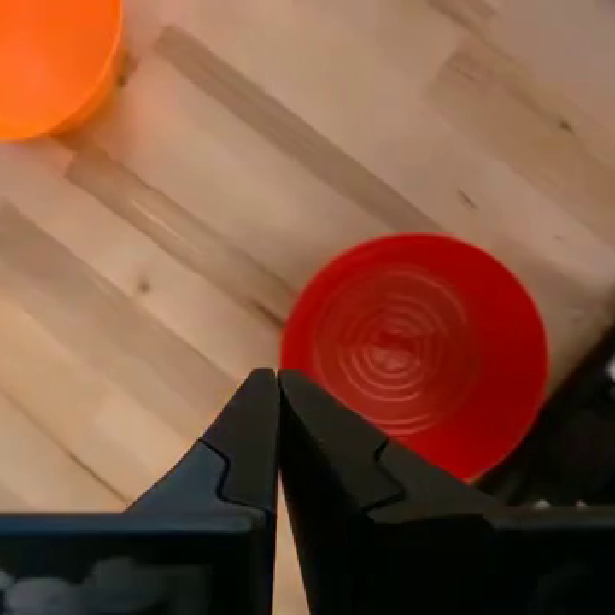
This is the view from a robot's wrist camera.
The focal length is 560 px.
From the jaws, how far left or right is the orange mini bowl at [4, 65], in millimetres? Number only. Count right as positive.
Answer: -137
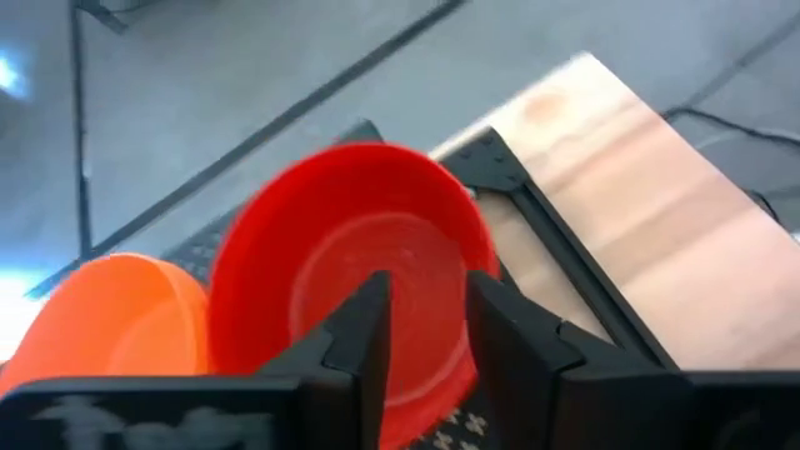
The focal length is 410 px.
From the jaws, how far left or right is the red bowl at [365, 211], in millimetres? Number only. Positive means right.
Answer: -27
